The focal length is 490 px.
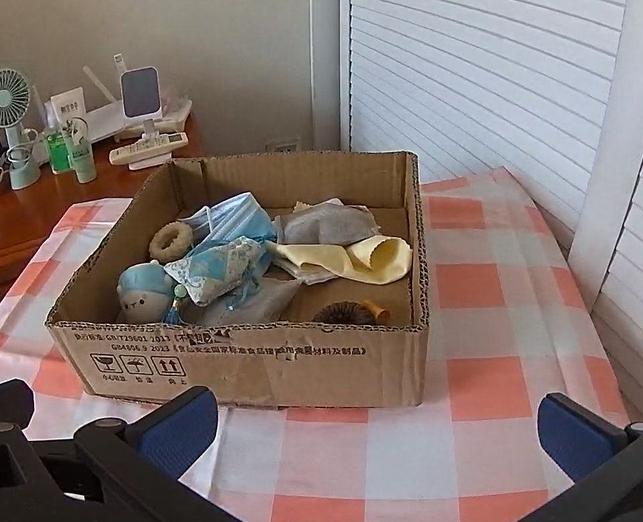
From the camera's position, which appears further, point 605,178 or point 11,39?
point 11,39

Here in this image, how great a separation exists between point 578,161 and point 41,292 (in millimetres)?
558

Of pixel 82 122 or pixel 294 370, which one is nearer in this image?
pixel 294 370

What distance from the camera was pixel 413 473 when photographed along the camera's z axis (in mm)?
282

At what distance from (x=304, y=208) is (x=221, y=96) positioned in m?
0.668

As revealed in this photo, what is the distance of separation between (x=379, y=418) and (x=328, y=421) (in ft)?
0.111

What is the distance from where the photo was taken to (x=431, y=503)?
0.265m

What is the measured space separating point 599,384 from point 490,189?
0.278 metres

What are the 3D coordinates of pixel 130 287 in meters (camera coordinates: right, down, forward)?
(-0.143, 0.018, 0.354)

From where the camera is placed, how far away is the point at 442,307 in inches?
15.56

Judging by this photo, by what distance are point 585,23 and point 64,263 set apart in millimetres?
575

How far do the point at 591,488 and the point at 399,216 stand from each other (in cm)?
43.6

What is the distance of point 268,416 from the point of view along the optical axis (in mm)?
326

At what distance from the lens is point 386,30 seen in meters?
0.801

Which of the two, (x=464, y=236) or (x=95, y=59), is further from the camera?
(x=95, y=59)

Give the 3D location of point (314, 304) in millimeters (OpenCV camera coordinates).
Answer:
(-5, 33, 384)

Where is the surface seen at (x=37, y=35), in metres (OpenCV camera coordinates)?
(-0.578, -0.449, 0.810)

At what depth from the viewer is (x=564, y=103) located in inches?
17.79

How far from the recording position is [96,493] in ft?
0.252

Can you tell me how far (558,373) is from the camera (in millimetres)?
327

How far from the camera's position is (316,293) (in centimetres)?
39.4

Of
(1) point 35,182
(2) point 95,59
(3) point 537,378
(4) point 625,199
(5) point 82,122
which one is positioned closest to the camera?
(3) point 537,378

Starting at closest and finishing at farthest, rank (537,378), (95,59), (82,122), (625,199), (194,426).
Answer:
(194,426) < (537,378) < (625,199) < (82,122) < (95,59)
